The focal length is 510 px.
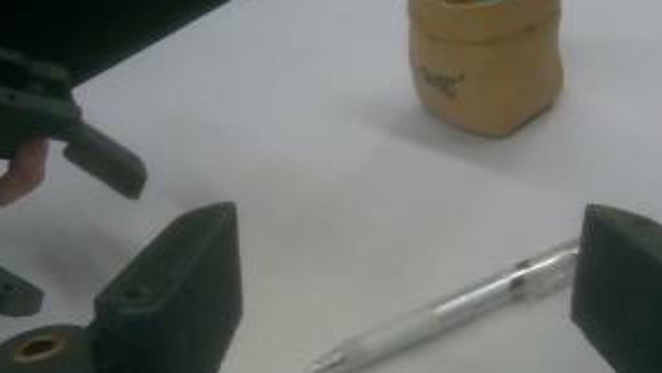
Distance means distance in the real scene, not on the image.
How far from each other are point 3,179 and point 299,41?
0.858 feet

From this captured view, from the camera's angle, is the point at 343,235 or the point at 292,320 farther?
the point at 343,235

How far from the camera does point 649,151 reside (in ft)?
0.77

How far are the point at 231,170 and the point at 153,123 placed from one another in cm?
11.6

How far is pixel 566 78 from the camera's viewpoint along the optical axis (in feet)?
0.98

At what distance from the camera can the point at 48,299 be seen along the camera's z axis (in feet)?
0.92

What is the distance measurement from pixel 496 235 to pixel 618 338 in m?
0.14

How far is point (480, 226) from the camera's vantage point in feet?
0.76

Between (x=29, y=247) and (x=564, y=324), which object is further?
(x=29, y=247)

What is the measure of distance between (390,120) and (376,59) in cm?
8.7

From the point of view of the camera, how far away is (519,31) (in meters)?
0.24

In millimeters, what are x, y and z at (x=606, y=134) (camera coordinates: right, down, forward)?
(141, -26, 253)

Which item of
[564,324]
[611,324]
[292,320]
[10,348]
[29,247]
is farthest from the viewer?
[29,247]

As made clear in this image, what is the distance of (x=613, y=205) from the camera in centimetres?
21.8

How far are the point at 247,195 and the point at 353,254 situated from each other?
0.09 m

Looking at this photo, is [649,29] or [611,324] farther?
[649,29]

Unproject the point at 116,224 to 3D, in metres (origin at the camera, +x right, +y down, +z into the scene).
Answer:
(-0.130, 0.023, 0.318)

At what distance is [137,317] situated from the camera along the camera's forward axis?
65mm

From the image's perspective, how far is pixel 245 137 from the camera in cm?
35.2

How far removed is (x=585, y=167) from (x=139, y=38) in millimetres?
954

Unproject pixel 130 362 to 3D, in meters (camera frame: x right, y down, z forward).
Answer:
(-0.026, 0.023, 0.067)

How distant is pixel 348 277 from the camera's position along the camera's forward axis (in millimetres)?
231

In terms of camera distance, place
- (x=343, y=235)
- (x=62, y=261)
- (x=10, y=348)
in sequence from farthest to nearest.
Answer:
1. (x=62, y=261)
2. (x=343, y=235)
3. (x=10, y=348)
